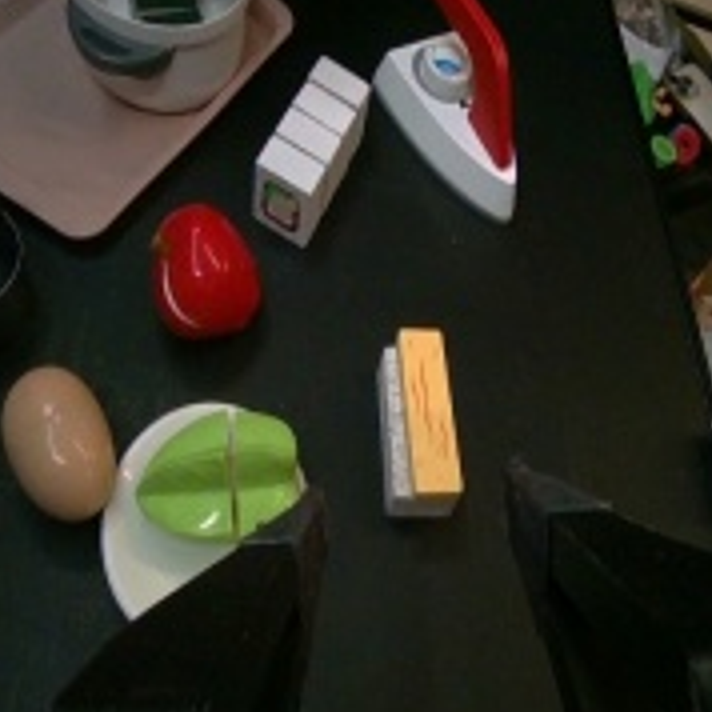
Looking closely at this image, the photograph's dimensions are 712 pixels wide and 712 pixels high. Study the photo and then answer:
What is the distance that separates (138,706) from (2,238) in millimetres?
338

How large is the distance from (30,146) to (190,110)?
0.10 metres

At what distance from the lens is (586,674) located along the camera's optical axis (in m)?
0.09

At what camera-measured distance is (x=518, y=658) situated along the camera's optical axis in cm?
33.1

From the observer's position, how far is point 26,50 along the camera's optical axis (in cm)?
44.4

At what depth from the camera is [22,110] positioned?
1.390ft

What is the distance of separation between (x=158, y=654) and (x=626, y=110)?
568 millimetres

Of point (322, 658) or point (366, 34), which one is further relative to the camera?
point (366, 34)

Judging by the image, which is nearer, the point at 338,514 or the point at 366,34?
the point at 338,514

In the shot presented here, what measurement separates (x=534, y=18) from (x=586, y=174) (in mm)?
143

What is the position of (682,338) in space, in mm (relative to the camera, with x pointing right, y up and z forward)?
(240, 10, 444)

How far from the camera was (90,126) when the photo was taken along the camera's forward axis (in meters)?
0.43

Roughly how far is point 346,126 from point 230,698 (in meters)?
0.38

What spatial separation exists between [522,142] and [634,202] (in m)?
0.10

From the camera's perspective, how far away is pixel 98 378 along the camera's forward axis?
1.183ft

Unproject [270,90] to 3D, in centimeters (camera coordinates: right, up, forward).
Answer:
(-6.2, 14.5, 47.2)

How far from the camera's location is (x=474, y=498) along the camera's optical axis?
0.37 m

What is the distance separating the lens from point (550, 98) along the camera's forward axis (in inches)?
20.88

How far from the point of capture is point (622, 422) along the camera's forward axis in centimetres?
40.6

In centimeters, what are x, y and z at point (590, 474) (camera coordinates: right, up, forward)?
(14.9, -5.6, 38.6)
